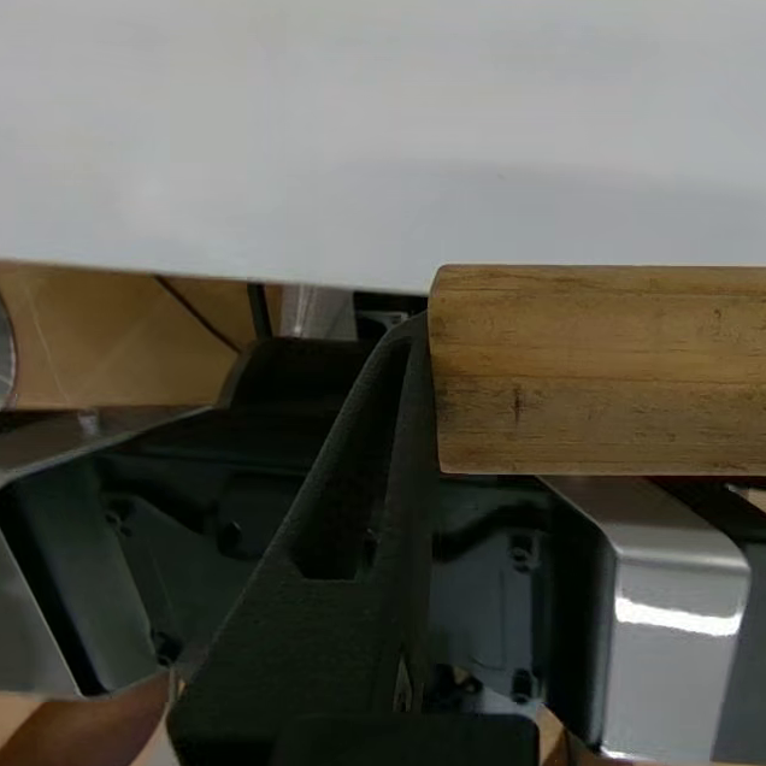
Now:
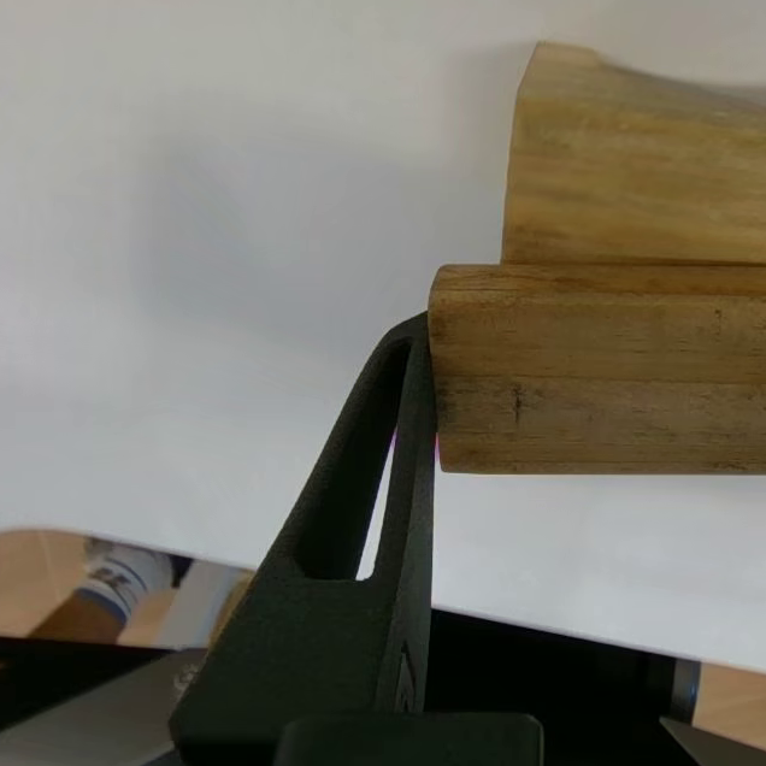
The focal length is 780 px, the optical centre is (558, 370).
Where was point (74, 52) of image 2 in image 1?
out of view
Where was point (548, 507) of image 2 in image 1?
[270, 170]
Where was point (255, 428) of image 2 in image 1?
[58, 140]
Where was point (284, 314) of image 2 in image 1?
[51, 38]
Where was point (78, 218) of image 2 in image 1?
out of view
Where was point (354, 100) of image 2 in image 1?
out of view
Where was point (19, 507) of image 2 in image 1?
out of view
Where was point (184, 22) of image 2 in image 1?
out of view
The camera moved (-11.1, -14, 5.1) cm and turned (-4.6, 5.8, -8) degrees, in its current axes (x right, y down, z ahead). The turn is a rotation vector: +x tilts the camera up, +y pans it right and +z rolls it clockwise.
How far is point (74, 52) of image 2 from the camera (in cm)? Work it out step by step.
Same point in image 1: out of view, so can't triangulate
Depth by eye ≈ 14.9 cm
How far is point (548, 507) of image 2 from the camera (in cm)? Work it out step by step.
Same point in image 1: (270, 170)
Lens distortion: small
With the camera's turn undone = (270, 170) rotated by (4.6, -5.8, 8) degrees = (205, 44)
Disparity in y = 44 - 507 = -463 px
Pixels from centre = 44 - 370 = -326 px
Depth = (focal length · move down - pixels from centre · move ahead) / disparity = (780 · (-14) - (-326) · 5.1) / (-463) = (-10920 - (-1662.6)) / (-463) = -9257.4 / (-463) = 20.0 cm
